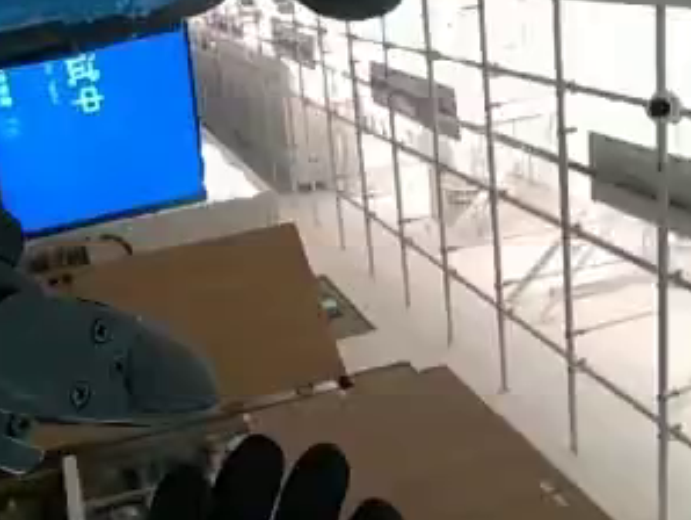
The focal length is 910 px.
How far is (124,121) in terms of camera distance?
4.388 feet

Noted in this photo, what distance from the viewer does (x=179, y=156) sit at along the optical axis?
1.411 m

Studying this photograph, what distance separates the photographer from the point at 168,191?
1.443 metres

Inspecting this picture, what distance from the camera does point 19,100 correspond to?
125.2 centimetres
